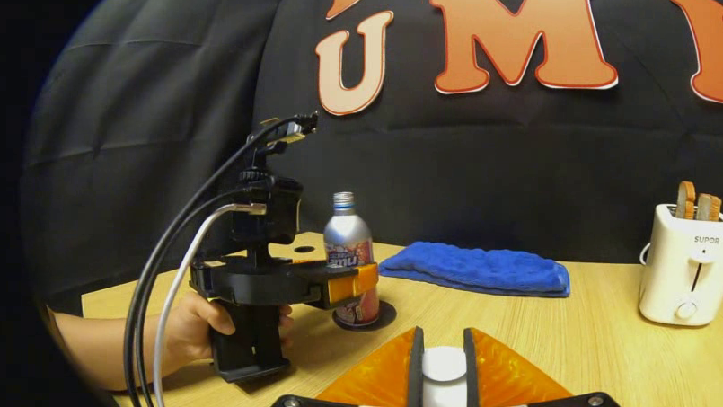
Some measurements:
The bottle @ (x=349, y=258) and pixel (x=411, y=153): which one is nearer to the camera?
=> the bottle @ (x=349, y=258)
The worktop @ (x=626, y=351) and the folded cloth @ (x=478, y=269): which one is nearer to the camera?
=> the worktop
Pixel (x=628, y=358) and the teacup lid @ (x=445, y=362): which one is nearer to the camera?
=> the teacup lid @ (x=445, y=362)
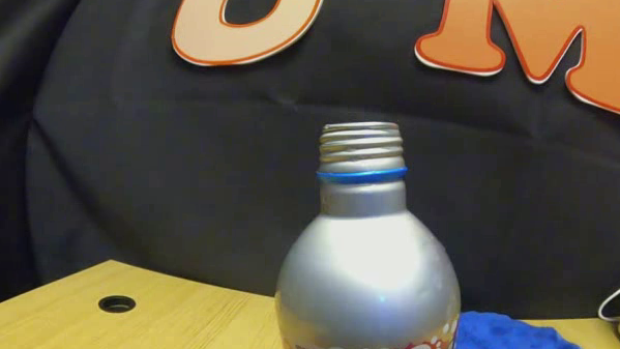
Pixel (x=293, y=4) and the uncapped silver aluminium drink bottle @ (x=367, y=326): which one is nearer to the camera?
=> the uncapped silver aluminium drink bottle @ (x=367, y=326)
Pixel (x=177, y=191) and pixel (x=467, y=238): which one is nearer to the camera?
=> pixel (x=467, y=238)
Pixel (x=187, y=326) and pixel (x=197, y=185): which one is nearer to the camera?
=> pixel (x=187, y=326)
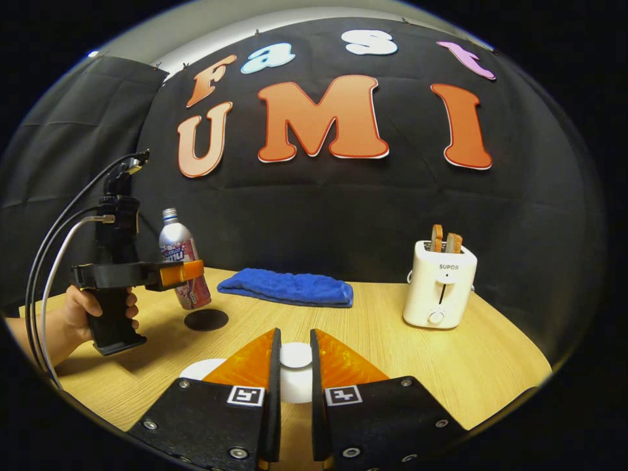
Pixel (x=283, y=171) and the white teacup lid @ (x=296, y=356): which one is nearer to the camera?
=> the white teacup lid @ (x=296, y=356)
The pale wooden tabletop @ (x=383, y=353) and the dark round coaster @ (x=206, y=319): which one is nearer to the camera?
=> the pale wooden tabletop
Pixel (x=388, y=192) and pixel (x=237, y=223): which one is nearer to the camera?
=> pixel (x=388, y=192)
